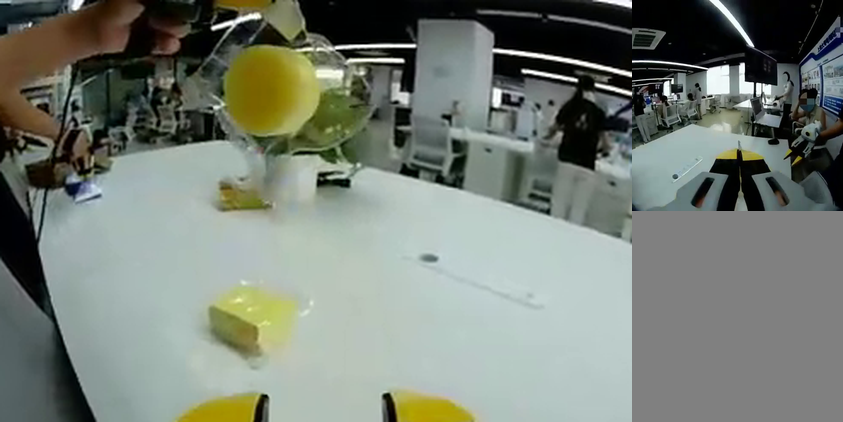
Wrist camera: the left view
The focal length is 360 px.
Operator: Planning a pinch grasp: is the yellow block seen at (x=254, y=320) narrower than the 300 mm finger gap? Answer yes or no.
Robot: Yes
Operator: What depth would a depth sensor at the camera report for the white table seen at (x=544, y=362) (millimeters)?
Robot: The camera is 385 mm from the white table seen at (x=544, y=362).
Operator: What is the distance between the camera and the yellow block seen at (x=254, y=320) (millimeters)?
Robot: It's roughly 403 mm from the lens.
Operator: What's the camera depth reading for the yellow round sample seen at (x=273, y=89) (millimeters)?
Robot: 246 mm from the camera.
